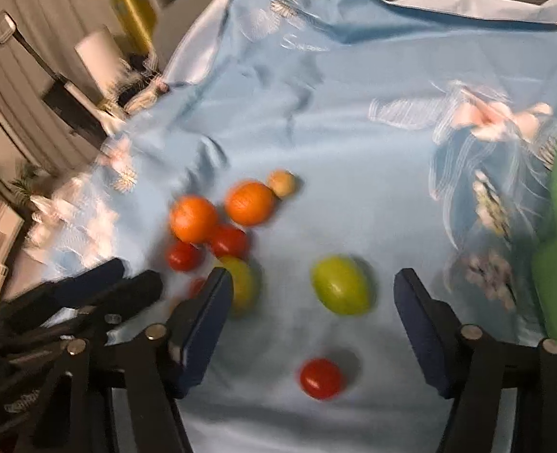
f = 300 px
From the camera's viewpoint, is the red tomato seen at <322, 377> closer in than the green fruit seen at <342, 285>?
Yep
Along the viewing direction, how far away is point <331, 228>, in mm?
234 mm
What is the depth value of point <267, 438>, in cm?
14.9 cm
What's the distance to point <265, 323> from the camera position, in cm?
20.8 cm
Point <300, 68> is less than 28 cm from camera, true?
Nope
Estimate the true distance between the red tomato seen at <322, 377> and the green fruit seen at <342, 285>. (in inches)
2.2 in
